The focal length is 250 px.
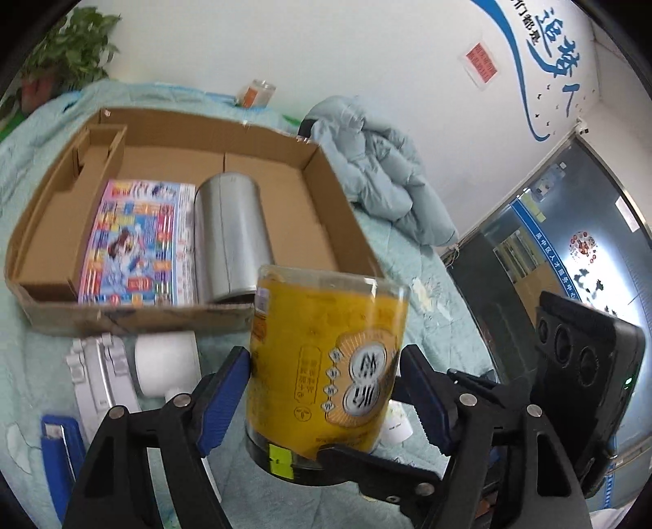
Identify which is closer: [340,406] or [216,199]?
[340,406]

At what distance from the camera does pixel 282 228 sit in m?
0.380

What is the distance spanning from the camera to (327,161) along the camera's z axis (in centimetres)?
44.3

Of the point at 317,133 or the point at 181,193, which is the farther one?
the point at 317,133

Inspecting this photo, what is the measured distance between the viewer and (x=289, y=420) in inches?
3.64

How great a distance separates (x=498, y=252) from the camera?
2.079 metres

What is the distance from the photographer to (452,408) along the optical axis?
0.213 feet

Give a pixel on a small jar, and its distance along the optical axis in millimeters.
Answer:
[257,93], 606 millimeters

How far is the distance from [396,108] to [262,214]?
3.357ft

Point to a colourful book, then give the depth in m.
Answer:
[135,244], 0.208 m

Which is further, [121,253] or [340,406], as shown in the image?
[121,253]

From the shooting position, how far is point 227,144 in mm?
399

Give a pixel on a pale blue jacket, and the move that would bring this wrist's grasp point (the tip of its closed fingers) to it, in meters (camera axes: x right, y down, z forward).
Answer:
(379, 162), offset (0.131, -0.323, 0.422)

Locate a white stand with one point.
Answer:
(102, 374)

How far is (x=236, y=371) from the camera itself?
0.094m

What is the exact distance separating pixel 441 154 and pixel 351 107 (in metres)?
1.012

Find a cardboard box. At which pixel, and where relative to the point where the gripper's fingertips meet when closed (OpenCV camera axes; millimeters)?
(326, 195), offset (1, -191, 306)

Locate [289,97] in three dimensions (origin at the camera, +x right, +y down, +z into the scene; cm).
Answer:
(-13.4, -68.4, 74.3)

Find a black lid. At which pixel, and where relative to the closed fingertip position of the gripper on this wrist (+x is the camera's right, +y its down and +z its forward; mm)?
(305, 473), offset (-9, 55, -39)

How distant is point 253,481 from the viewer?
0.591 feet

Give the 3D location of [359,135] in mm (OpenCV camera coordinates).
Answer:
(76, -331, 497)

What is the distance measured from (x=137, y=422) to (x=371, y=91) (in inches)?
45.14

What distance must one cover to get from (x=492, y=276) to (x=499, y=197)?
802 millimetres
